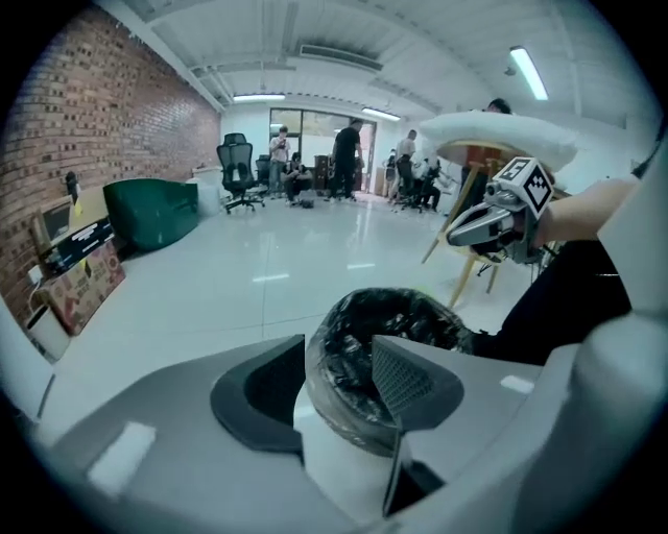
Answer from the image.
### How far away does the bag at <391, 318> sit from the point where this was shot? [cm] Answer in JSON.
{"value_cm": 32.0}

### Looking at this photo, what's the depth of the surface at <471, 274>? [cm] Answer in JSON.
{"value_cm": 97.4}

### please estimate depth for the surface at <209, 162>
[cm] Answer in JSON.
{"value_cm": 259.8}

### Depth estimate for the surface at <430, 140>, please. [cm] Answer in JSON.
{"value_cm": 51.6}

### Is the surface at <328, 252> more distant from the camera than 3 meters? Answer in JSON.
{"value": false}

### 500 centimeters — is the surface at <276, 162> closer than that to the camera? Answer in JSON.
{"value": true}

